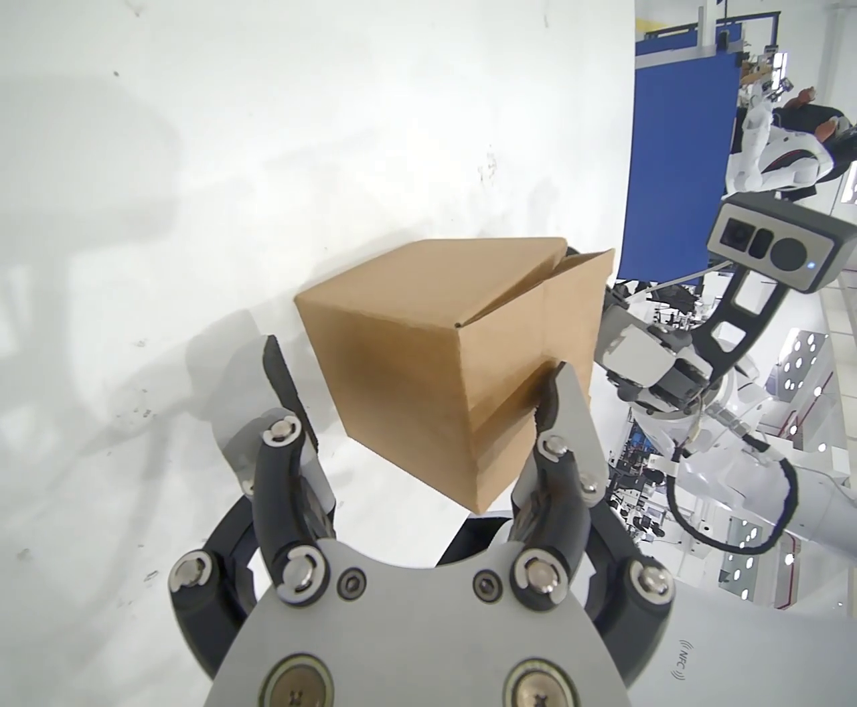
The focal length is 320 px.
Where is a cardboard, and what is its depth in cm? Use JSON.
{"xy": [438, 342], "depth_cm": 8.6}
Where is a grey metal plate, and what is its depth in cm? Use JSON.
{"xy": [418, 639], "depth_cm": 5.0}
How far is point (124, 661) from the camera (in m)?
0.105
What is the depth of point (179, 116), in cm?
8.8
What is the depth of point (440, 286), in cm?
10.6
